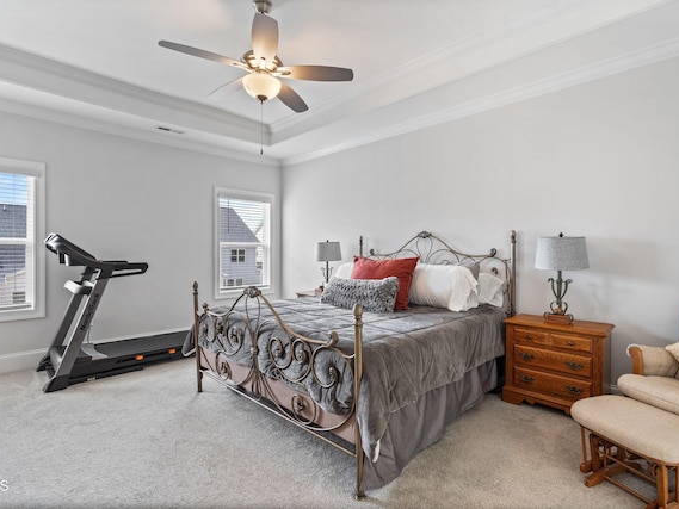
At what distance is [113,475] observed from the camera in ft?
7.00

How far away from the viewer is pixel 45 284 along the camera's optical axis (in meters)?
4.05

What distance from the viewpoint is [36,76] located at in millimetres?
3413

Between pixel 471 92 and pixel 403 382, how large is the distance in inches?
109

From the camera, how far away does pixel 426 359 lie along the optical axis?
7.32 feet

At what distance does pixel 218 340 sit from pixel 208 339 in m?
0.21

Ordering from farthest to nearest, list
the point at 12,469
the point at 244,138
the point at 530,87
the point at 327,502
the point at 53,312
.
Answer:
the point at 244,138 > the point at 53,312 > the point at 530,87 > the point at 12,469 > the point at 327,502

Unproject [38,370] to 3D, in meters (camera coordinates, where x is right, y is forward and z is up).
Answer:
(-3.06, 3.88, -1.18)

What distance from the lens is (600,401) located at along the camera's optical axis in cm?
199

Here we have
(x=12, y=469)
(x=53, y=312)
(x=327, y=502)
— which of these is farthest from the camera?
(x=53, y=312)

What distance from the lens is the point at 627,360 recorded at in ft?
9.27

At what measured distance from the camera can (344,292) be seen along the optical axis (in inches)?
136

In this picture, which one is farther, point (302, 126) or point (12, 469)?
point (302, 126)

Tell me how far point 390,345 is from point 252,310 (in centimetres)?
149

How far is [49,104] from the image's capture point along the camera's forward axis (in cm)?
381

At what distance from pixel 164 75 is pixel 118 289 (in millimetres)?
2493

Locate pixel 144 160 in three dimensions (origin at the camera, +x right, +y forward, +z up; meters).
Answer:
(-2.42, 4.70, 1.17)

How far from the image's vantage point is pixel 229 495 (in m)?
1.94

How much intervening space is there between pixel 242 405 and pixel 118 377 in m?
1.61

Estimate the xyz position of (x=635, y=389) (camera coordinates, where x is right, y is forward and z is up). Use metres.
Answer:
(1.67, 2.04, -0.76)

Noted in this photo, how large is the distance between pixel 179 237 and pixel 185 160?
105 cm

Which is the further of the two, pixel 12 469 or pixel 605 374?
pixel 605 374
